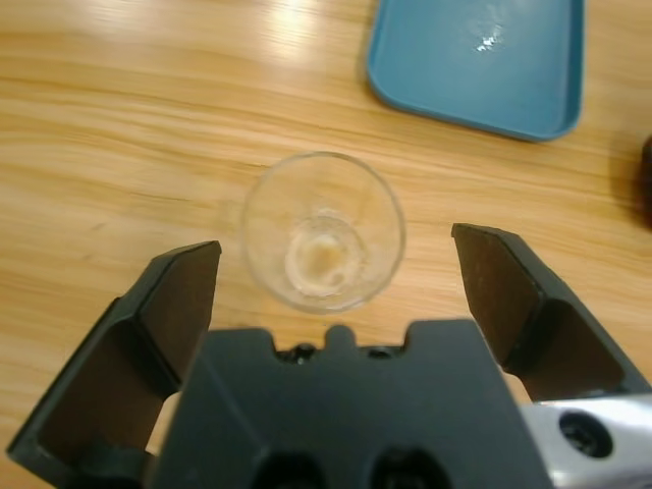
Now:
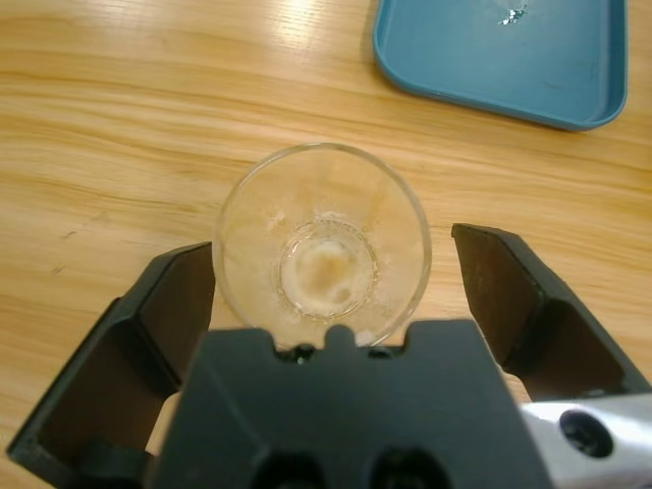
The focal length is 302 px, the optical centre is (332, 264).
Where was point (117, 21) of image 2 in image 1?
[135, 37]
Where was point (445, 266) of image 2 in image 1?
[422, 254]
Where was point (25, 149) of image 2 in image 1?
[48, 148]
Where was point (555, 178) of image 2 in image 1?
[520, 183]
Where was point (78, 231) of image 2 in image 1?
[98, 223]
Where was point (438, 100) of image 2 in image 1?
[419, 114]
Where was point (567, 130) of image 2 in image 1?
[530, 142]
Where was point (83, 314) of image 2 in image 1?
[101, 297]
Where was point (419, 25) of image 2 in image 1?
[403, 50]
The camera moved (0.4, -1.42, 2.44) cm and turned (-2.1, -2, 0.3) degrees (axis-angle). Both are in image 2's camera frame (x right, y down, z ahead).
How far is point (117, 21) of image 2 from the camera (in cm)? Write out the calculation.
Match in image 1: (135, 37)
Lens distortion: too large to triangulate
Depth ≈ 20.2 cm
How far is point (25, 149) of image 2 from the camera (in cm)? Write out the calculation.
Match in image 1: (48, 148)
Lens distortion: too large to triangulate
Depth ≈ 18.9 cm
